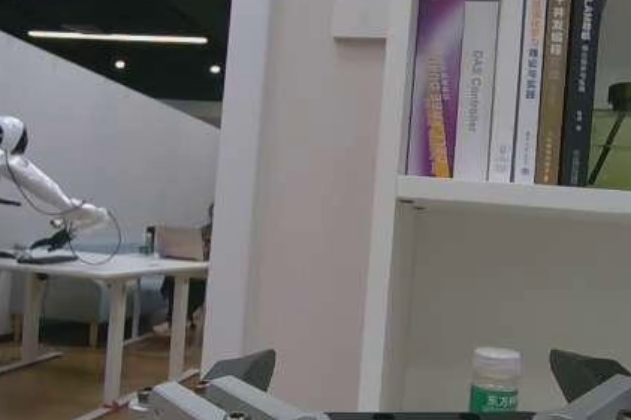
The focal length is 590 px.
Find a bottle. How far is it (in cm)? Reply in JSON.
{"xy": [495, 366], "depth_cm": 48.8}
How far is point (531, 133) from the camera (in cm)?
51.9
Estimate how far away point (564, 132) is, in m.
0.517
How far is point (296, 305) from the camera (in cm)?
74.9
